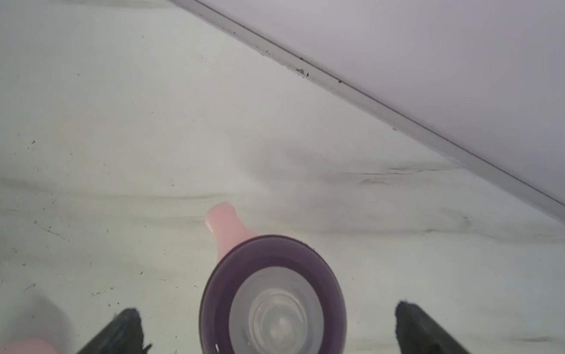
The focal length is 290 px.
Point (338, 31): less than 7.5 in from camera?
no

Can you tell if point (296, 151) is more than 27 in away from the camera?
no

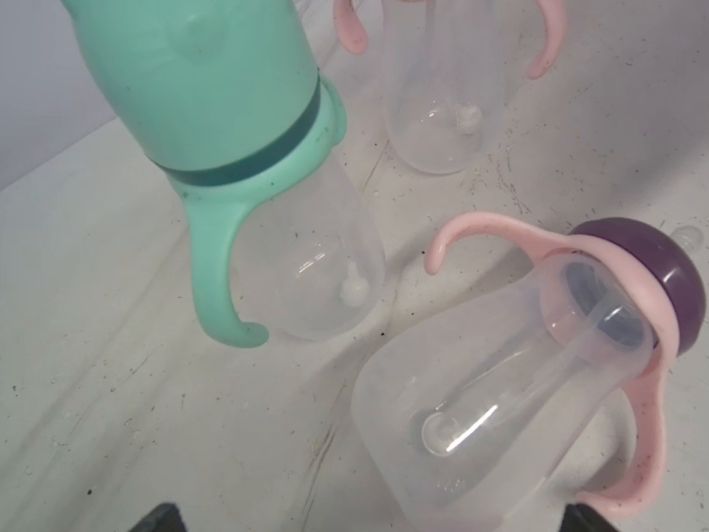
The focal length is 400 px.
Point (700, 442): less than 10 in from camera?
yes

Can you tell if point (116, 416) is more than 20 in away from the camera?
no

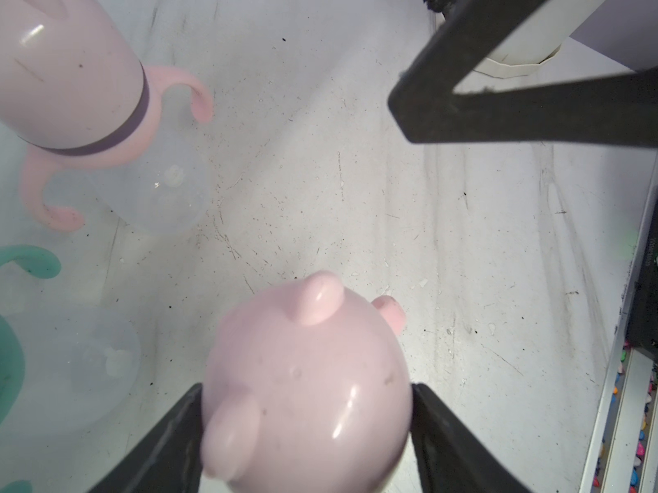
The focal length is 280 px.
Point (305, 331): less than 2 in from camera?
no

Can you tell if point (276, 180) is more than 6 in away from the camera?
yes

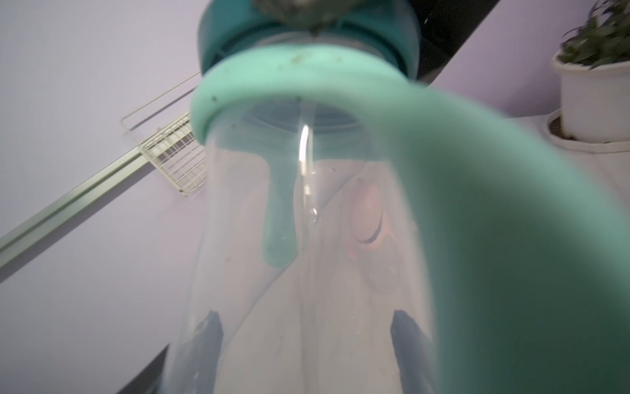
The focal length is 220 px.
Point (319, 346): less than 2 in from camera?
no

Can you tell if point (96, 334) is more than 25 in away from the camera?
no

